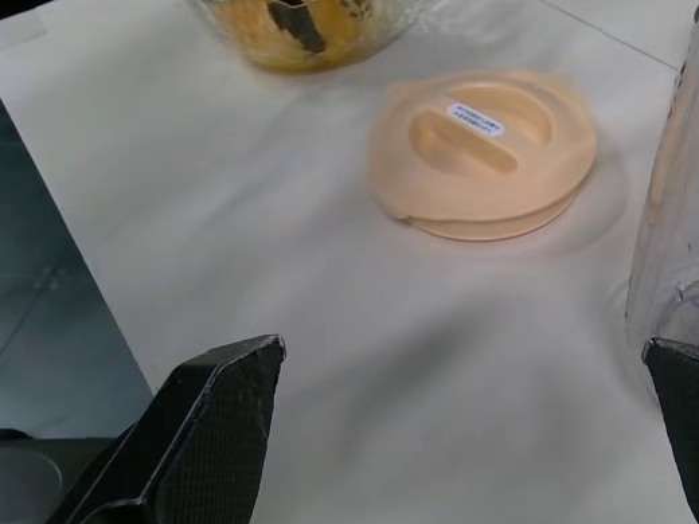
[request] If the lid at 481,155 were slid straight toward the blender jar at 282,34, would it move right or left across the image?
[A] left [B] right
[reply] [A] left
[request] Cutting the photo along a vertical line between the lid at 481,155 and the blender jar at 282,34, which half, right or left, would the lid at 481,155 end up in?
[A] left [B] right
[reply] [B] right
